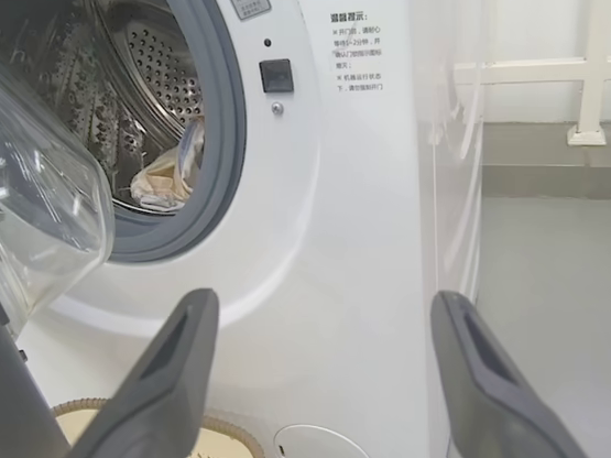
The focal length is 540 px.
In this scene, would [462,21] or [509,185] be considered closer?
[462,21]

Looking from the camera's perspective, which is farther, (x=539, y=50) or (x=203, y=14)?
(x=539, y=50)

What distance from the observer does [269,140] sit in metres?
0.405

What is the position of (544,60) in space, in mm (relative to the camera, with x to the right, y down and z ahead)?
(519, -371, 1205)

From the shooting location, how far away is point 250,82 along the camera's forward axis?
388 millimetres

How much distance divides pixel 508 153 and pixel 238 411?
906 millimetres

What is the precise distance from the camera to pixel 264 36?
14.50 inches

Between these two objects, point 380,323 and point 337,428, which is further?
point 337,428

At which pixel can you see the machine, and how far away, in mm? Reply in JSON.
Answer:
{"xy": [366, 262], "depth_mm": 405}

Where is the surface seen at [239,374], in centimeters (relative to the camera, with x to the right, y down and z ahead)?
(-6.7, 14.2, 52.2)

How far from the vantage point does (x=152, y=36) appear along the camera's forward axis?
2.670ft

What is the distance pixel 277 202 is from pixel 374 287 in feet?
0.331

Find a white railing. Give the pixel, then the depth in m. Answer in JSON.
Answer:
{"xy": [597, 64], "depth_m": 1.136}

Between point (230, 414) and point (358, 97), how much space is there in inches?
14.53

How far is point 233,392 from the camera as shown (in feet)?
1.774

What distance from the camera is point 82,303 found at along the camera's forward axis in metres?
0.577

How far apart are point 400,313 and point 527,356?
42.7 centimetres

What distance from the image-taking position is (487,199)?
1179mm

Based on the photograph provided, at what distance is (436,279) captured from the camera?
445 millimetres
